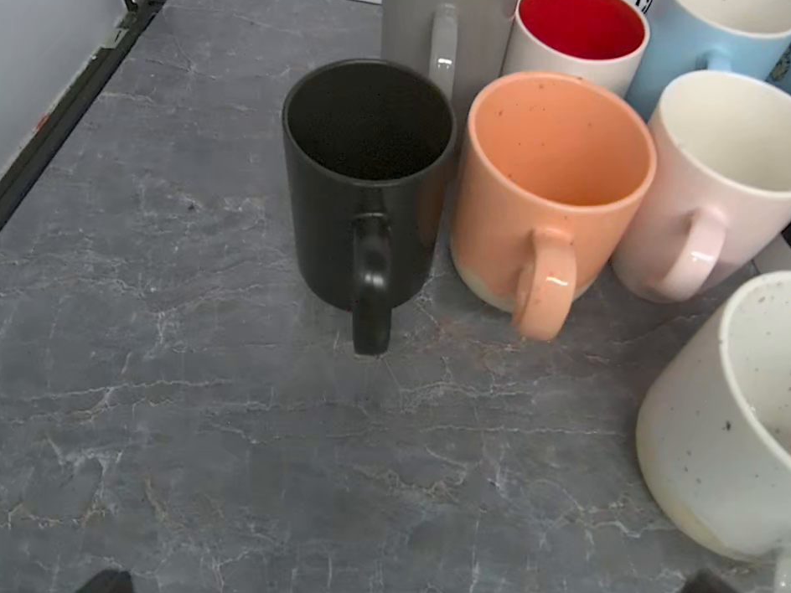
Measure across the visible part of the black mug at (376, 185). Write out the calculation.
Physical span ~ 12.5 cm
Endpoints: (363, 59), (390, 321)
Span in the image = sqrt((390 - 363)**2 + (321 - 59)**2) = 263 px
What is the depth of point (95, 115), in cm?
38.1
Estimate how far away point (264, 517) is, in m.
0.25
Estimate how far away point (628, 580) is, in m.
0.25
